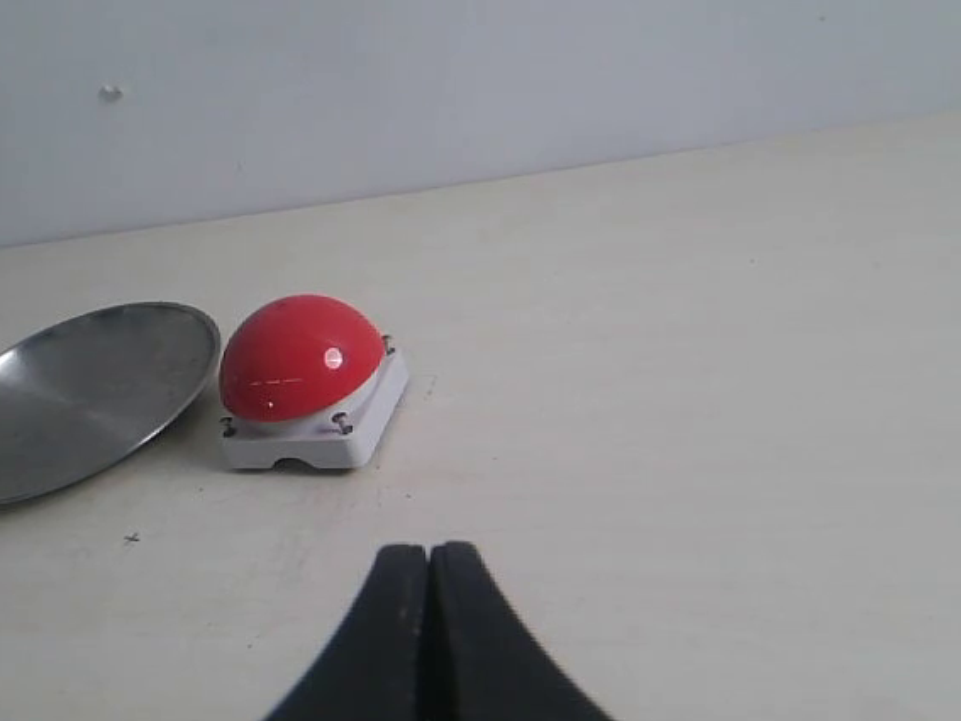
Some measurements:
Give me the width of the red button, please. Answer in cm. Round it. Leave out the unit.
9
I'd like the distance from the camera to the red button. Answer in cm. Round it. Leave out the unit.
43
